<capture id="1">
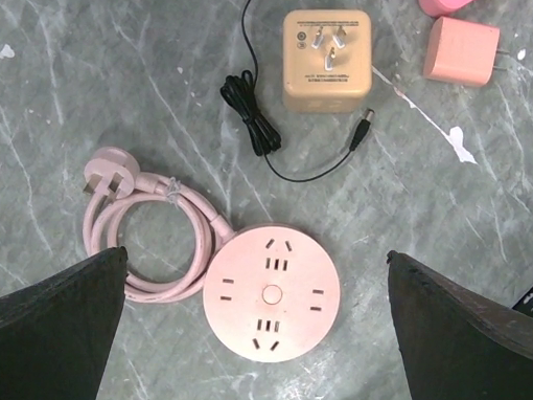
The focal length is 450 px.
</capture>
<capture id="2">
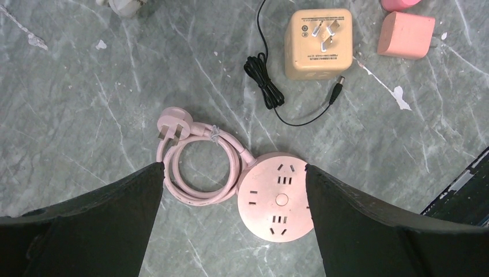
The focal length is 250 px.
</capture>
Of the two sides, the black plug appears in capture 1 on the right.
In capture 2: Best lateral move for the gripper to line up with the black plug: right.
